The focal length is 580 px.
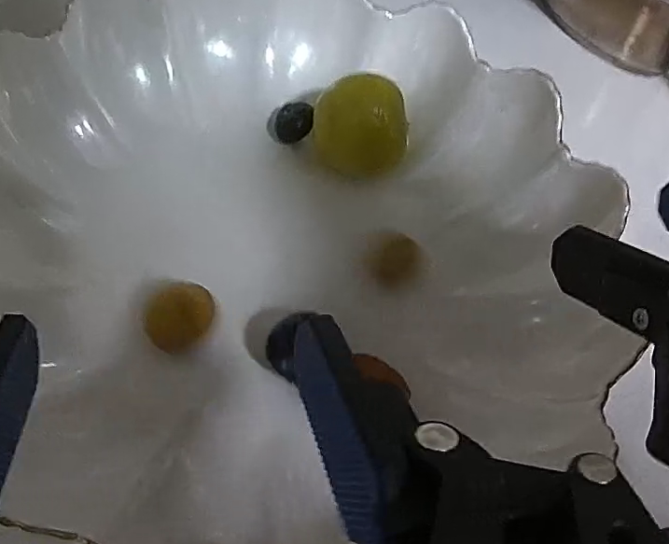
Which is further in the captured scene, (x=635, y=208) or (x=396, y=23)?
(x=635, y=208)

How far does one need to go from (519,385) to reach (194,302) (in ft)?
0.43

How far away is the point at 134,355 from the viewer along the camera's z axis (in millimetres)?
206

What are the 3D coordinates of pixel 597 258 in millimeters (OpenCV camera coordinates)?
(68, -1, 135)

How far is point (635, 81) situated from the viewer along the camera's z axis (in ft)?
1.36

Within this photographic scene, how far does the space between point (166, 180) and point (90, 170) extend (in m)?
0.04

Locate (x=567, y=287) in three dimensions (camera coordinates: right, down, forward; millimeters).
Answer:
(63, 6, 145)

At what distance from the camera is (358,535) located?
3.07 inches

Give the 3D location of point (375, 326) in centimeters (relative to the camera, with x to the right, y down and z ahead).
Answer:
(1.8, 2.3, 24.0)

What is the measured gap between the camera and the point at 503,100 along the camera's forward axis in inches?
10.41

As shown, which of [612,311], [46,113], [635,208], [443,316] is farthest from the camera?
[635,208]

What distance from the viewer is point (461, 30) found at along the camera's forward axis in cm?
26.6

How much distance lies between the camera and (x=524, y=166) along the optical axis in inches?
10.25

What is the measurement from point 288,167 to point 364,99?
0.167 feet

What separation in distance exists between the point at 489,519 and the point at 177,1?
10.04 inches

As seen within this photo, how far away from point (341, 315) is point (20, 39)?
0.584 ft

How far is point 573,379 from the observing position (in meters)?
0.20

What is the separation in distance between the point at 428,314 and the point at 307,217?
0.07 metres

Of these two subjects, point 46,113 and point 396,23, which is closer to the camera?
point 46,113

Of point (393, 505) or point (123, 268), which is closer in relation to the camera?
point (393, 505)

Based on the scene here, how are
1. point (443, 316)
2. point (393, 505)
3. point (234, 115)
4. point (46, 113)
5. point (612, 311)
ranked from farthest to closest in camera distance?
point (234, 115) → point (443, 316) → point (46, 113) → point (612, 311) → point (393, 505)

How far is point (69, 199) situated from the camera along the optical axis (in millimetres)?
218

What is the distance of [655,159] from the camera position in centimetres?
36.4
